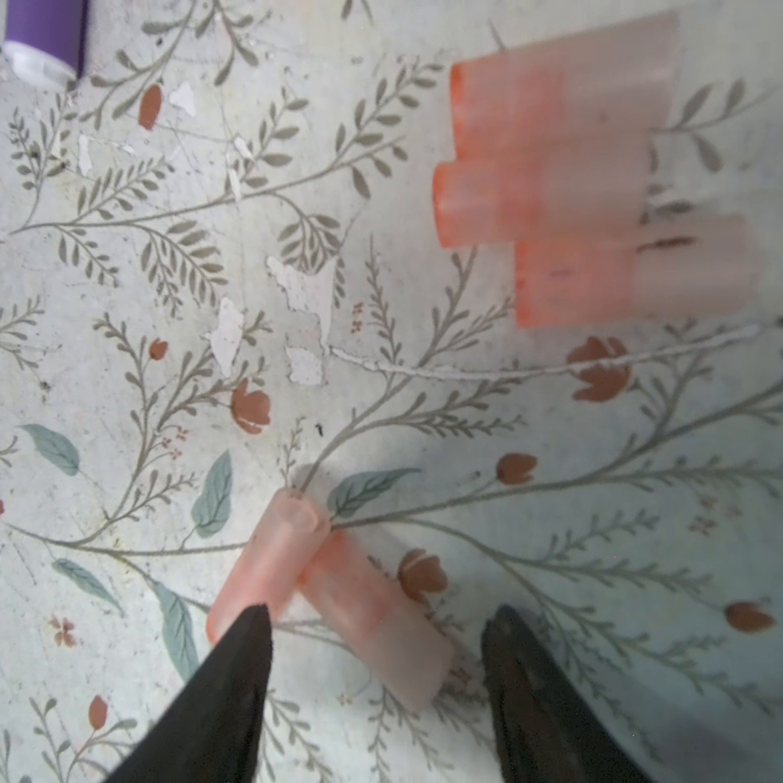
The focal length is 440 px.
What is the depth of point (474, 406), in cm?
9.4
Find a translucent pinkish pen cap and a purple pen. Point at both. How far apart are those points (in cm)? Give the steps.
Translucent pinkish pen cap: pixel (383, 626), depth ≈ 10.0 cm
Purple pen: pixel (48, 39), depth ≈ 11.3 cm
Difference in the image plane ≈ 16.0 cm
Depth difference = 11.3 - 10.0 = 1.3 cm
Total distance = √(difference in the image plane² + depth difference²) = √(16.0² + 1.3²) = 16.1 cm
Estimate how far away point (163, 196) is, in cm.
11.7
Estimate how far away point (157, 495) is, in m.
0.124
